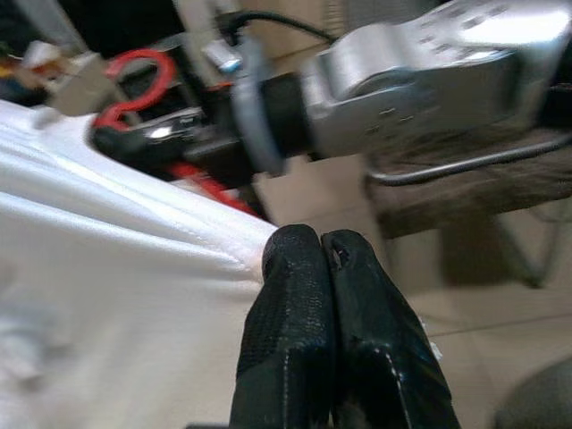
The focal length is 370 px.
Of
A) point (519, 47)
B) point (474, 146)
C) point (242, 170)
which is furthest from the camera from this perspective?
point (474, 146)

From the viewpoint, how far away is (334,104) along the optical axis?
18.2 centimetres

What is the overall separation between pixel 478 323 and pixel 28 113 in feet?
3.147

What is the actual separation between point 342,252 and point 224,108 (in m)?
0.144

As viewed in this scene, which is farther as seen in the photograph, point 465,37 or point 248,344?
point 465,37

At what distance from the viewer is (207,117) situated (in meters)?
0.201

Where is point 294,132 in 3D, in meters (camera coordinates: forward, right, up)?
(0.198, 0.003, 0.045)

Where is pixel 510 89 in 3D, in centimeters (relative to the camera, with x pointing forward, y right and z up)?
(17.4, 10.7, 6.0)

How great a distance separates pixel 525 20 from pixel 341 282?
0.161m

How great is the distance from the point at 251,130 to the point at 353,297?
145 millimetres

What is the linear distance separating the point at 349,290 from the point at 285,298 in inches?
0.49

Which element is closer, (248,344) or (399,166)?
(248,344)

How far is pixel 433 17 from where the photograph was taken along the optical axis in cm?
17.6

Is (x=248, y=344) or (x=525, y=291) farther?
(x=525, y=291)

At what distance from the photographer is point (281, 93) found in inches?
7.72

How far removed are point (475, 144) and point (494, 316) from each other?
0.418 m

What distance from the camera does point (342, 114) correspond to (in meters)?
0.186

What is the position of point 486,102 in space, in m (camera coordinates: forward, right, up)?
(0.180, 0.099, 0.056)

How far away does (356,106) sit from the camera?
0.181 m

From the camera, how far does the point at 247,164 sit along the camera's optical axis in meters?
0.207

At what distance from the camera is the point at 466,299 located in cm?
91.0

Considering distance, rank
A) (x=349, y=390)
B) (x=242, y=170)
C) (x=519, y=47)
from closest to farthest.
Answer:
(x=349, y=390), (x=519, y=47), (x=242, y=170)

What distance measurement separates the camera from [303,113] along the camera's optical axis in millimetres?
193
